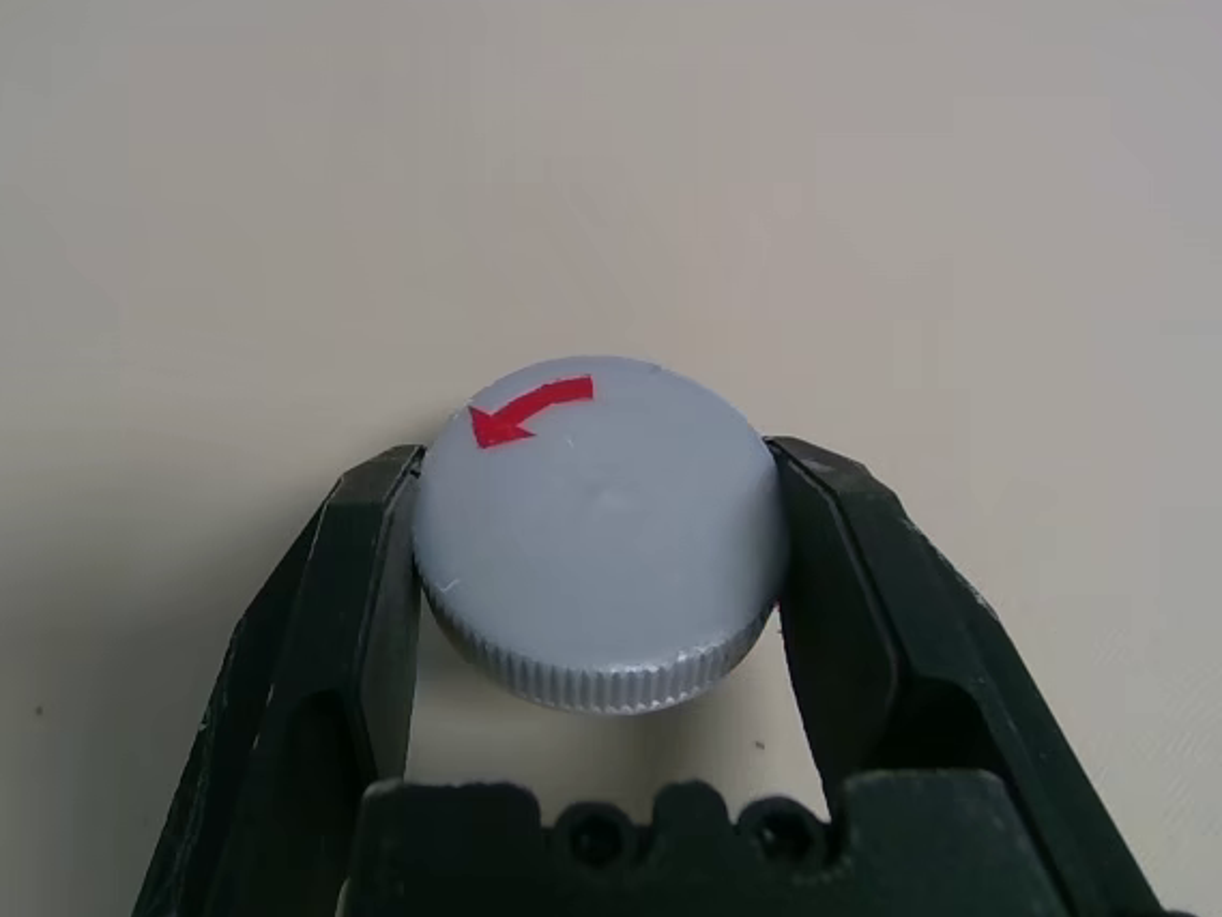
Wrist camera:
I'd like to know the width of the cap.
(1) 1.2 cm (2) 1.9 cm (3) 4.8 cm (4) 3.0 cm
(3)
